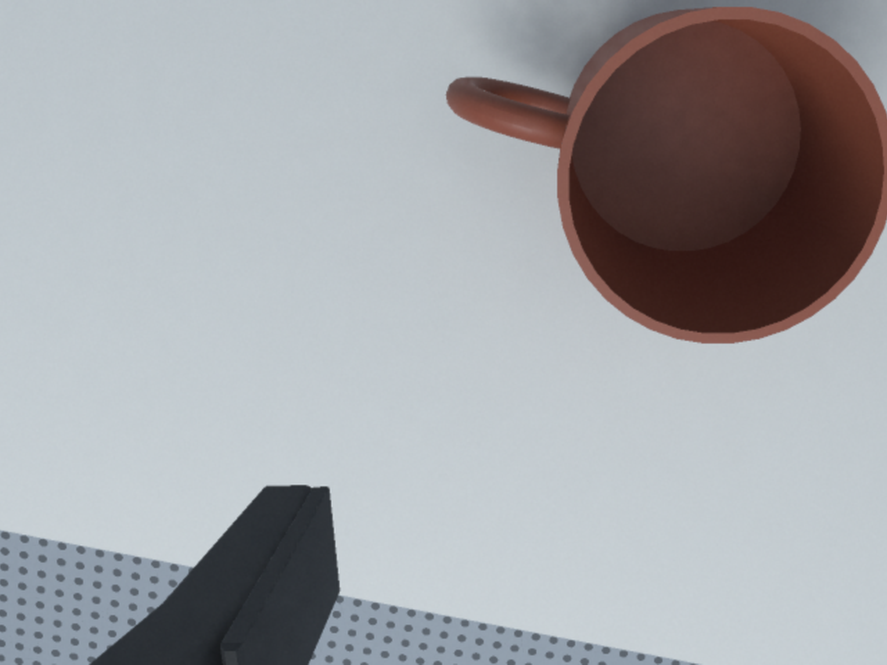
If I want the jaws centered on the mug vertically in the wrist view, how far up or down do I go (mm)? Answer: up: 7
Along the direction of approach, how far does pixel (668, 592) lie ahead of the tips (mm)? Digits only. Answer: 260
Shift needed to aim at pixel (430, 83), excluding any forward motion (mm)? Answer: left: 64; up: 37
Based on this wrist cam shot, is the mug left of where the TCP is now? Return a boolean. Answer: False
What's the end-effector-frame vertical offset between the gripper's line and pixel (668, 592) (mm)? Answer: down: 175
How far ahead of your fingertips is the mug, counting only the way the gripper faces (mm)? Digits only. Answer: 253
lateral offset of pixel (326, 266) from the gripper fingers (mm)? Answer: left: 107
How much farther forward along the tool axis is pixel (430, 83) than the fingertips (mm)? Digits only. Answer: 256
